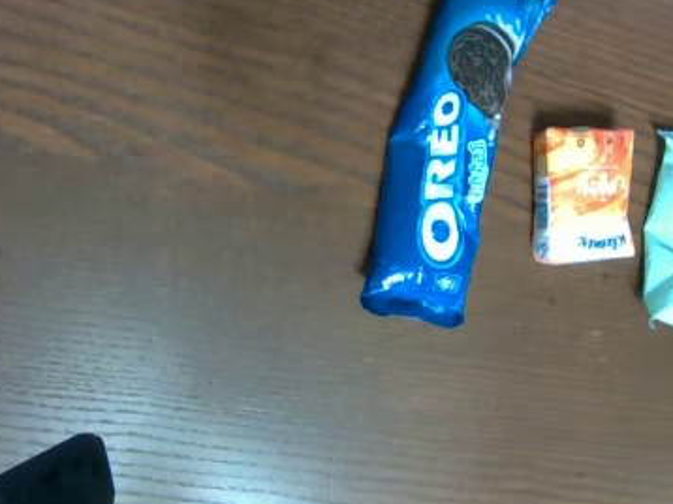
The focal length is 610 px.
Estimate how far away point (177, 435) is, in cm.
31.2
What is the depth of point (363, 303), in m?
0.317
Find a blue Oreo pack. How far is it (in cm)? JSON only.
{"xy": [495, 8], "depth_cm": 30.8}
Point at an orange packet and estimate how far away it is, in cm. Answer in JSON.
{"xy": [583, 157], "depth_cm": 33.0}
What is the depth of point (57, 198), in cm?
28.7
